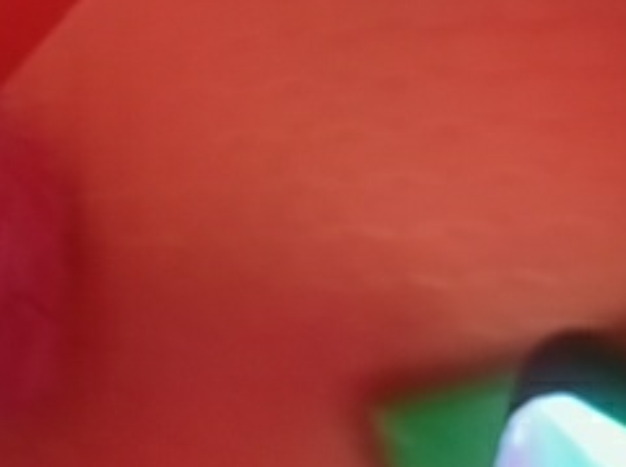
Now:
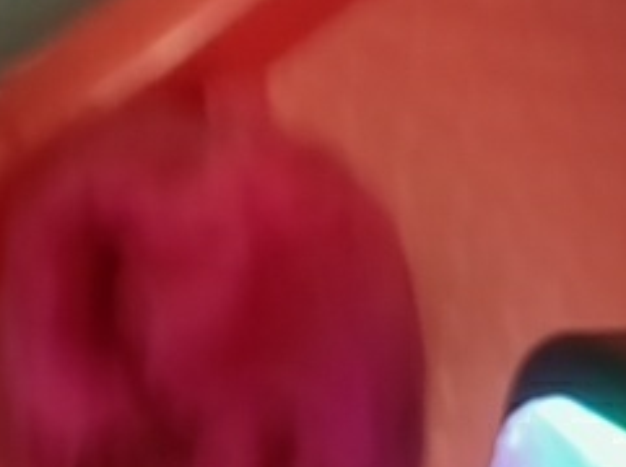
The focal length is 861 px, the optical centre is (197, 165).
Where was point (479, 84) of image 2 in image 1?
[196, 39]
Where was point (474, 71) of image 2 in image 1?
[191, 30]
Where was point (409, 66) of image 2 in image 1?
[138, 37]
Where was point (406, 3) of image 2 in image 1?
out of view
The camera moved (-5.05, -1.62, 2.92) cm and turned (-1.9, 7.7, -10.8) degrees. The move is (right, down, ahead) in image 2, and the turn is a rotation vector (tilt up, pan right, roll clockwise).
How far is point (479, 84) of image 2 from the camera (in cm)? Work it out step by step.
In image 1: (196, 39)
Lens distortion: small
With the camera's turn undone = (196, 39) rotated by (1.9, -7.7, 10.8) degrees = (107, 0)
Parallax in x = 107 - 479 = -372 px
Pixels from centre = 107 - 197 = -90 px
Depth = (focal length * move right - pixels from centre * move ahead) / parallax = (861 * (-5.05) - (-90) * 2.92) / (-372) = (-4348.05 - (-262.8)) / (-372) = -4085.25 / (-372) = 11.0 cm
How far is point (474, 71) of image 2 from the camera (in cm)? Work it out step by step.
In image 1: (191, 30)
Lens distortion: small
With the camera's turn undone = (191, 30) rotated by (1.9, -7.7, 10.8) degrees = (103, -10)
Parallax in x = 103 - 474 = -371 px
Pixels from centre = 103 - 197 = -94 px
Depth = (focal length * move right - pixels from centre * move ahead) / parallax = (861 * (-5.05) - (-94) * 2.92) / (-371) = (-4348.05 - (-274.48)) / (-371) = -4073.57 / (-371) = 11.0 cm
